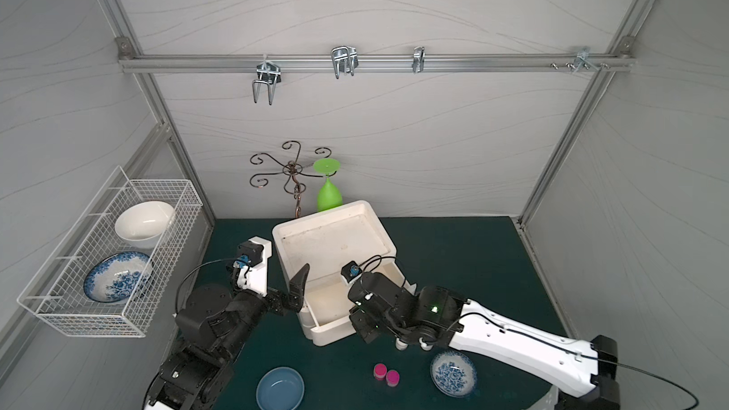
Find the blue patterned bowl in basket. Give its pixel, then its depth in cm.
(120, 276), 66.3 cm
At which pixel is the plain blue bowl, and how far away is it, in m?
(280, 391), 0.821 m
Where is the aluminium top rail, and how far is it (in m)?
(367, 63), 0.813 m
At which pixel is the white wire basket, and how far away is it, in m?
(107, 271), 0.648 m
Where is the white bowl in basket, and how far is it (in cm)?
(143, 224), 74.7 cm
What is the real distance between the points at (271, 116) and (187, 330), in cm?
73.3
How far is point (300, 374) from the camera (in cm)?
83.0
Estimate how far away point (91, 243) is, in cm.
65.7
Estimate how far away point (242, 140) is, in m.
1.008
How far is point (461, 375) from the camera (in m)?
0.854
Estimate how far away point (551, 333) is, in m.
0.456
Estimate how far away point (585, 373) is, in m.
0.417
